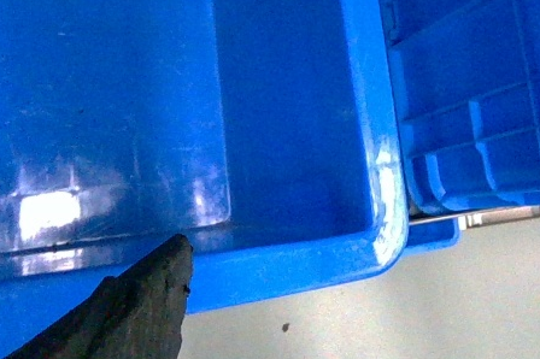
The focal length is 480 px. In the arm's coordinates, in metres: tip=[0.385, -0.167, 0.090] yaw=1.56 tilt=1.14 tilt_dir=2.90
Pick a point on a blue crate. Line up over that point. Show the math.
Blue crate: at (365, 154)
Spot straight below the gripper: (274, 311)
Gap right in the picture ~ 0.026 m
Gap up in the picture ~ 0.057 m
Picture right, in the arm's axes = (cos(yaw), sin(yaw)) = (cos(1.56), sin(1.56)) = (0.011, 1.000)
Picture up, in the arm's axes = (-sin(yaw), cos(yaw)) = (-1.000, 0.011)
Move = gap right * picture right + gap up * picture up = 0.026 * (0.011, 1.000) + 0.057 * (-1.000, 0.011) = (-0.057, 0.027) m
Goal = tip + move = (0.385, -0.167) + (-0.057, 0.027) = (0.328, -0.140) m
Distance to move = sqrt((-0.057)**2 + 0.027**2) = 0.063 m
Lined up to begin with (within 0.02 m)? 0.063 >= 0.02, so no
